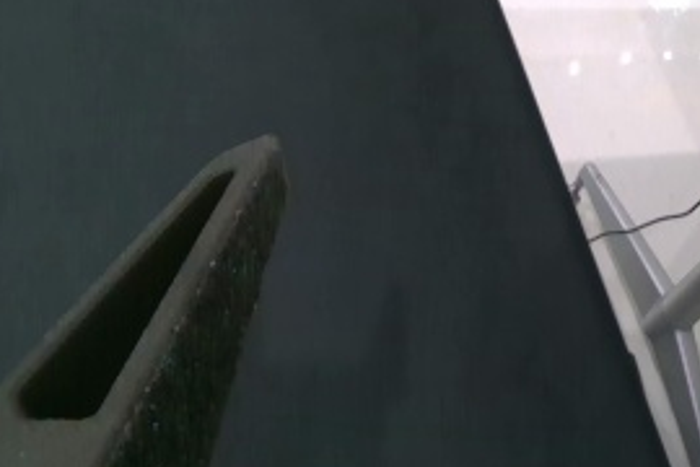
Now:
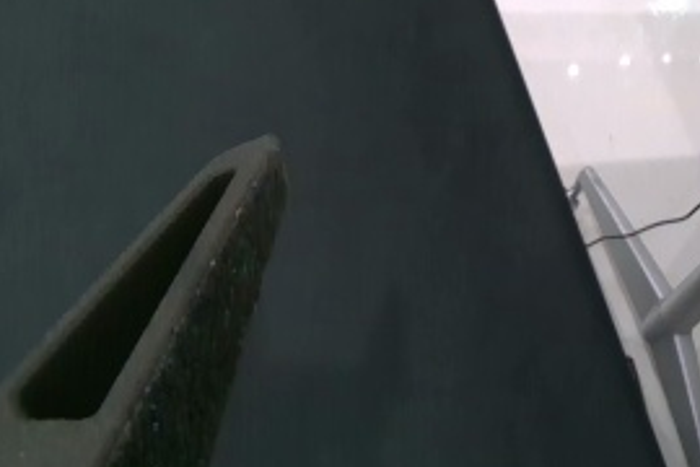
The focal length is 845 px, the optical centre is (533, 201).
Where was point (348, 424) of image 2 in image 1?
[349, 418]
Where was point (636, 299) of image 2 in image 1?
[637, 295]
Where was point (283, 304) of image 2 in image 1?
[284, 298]
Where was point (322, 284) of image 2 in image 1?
[323, 278]
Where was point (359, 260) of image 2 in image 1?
[360, 254]
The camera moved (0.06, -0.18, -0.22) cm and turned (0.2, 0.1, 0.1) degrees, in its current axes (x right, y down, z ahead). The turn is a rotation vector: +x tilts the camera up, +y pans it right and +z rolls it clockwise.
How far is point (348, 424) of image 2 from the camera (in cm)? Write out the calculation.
Same point in image 1: (349, 418)
Lens distortion: small
With the camera's turn undone = (349, 418) rotated by (-0.2, -0.1, -0.1) degrees = (348, 422)
Shift in y = 422 - 424 = -2 px, too small to triangulate
Depth by eye ≈ 45.0 cm
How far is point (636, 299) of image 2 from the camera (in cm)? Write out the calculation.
Same point in image 1: (637, 295)
Lens distortion: small
With the camera's turn undone = (637, 295) rotated by (-0.2, -0.1, -0.1) degrees = (636, 298)
Shift in y = 298 - 299 = -1 px, too small to triangulate
Depth by eye ≈ 128.5 cm
